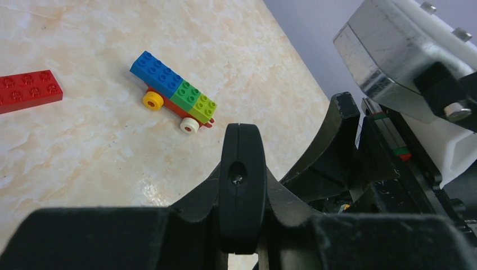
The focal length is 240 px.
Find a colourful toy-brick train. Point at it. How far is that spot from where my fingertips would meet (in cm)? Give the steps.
Where the fingertips would meet: pixel (242, 166), depth ≈ 14.9 cm
Colourful toy-brick train: pixel (171, 92), depth ≈ 33.9 cm
Forward = object depth − fingertip depth = 33.9 − 14.9 = 19.0 cm
Right of the fingertips ≈ -9.9 cm
Down from the fingertips ≈ -7.9 cm
Total distance = √(forward² + right² + down²) = √(19.0² + (-9.9)² + (-7.9)²) = 22.8 cm
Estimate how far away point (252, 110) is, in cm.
49.5
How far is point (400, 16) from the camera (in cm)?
7.9
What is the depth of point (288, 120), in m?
0.557
